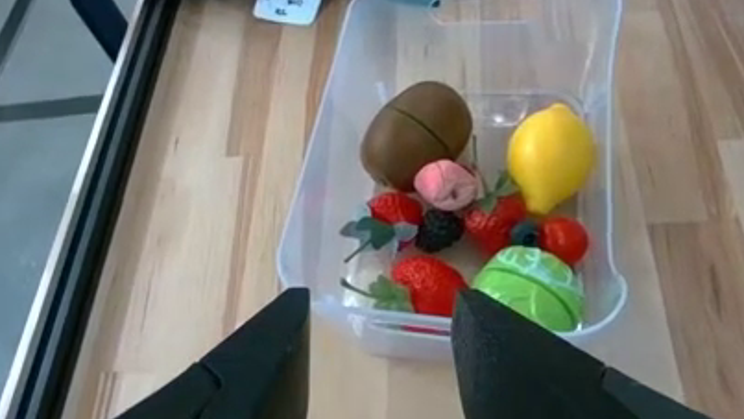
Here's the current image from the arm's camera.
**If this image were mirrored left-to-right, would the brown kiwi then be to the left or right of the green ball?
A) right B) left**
A

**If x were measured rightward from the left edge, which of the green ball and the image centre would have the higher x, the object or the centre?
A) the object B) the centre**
A

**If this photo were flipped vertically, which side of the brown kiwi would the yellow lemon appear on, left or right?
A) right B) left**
A

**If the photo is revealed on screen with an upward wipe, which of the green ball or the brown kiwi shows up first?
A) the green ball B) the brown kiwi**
A

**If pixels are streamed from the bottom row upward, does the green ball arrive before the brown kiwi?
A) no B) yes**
B

